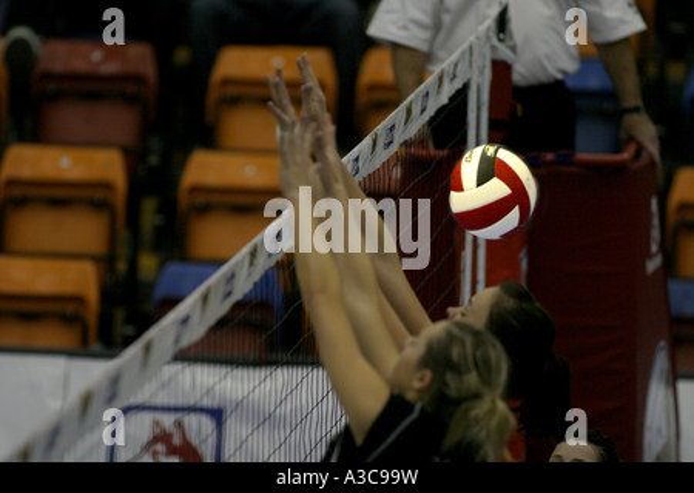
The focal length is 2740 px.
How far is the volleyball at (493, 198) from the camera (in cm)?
734.8
